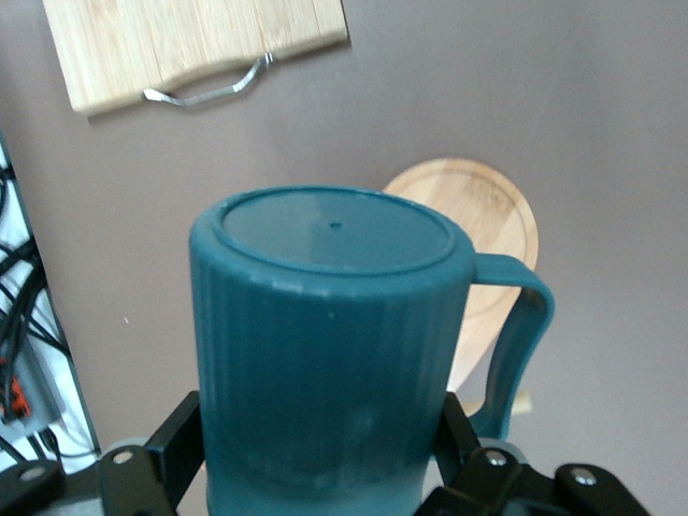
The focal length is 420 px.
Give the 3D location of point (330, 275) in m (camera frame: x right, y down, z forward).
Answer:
(-0.004, 0.003, 0.089)

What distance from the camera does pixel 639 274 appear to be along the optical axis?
329mm

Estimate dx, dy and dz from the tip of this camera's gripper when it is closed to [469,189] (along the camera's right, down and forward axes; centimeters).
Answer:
(10.7, -12.0, 16.5)

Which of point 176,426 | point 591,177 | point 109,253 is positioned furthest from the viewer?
point 109,253

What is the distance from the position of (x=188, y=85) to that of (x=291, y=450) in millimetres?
336

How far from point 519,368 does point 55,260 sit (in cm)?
41.1

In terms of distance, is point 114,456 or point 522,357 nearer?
point 114,456

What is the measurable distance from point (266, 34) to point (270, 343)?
1.011ft

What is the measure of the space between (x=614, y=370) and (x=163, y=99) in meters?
0.44

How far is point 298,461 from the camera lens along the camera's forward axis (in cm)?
10.6

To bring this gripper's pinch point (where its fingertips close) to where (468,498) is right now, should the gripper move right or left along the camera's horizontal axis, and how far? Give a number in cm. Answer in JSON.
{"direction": "right", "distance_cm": 3.5}

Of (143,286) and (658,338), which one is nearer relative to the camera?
(658,338)

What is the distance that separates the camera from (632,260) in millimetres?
329

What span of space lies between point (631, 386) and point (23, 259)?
55.2 centimetres

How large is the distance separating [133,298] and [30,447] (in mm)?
182

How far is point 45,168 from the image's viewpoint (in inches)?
14.76

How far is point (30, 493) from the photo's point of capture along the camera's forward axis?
9.4cm

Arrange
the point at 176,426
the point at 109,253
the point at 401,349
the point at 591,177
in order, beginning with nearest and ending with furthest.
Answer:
1. the point at 401,349
2. the point at 176,426
3. the point at 591,177
4. the point at 109,253

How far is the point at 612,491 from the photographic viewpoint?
93 mm

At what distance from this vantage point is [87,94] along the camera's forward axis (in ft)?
1.14

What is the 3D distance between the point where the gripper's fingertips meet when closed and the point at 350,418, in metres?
0.07

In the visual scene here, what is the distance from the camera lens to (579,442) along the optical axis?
1.148 ft

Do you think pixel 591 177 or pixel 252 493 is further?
pixel 591 177

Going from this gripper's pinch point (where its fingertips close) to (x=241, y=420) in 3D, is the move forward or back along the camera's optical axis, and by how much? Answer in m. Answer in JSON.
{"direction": "back", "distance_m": 0.059}

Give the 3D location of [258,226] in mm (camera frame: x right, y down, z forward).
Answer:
(-22, -9, 105)

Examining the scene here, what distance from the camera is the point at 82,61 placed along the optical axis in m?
0.34

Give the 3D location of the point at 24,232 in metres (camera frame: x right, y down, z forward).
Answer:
(-0.307, -0.028, 0.392)
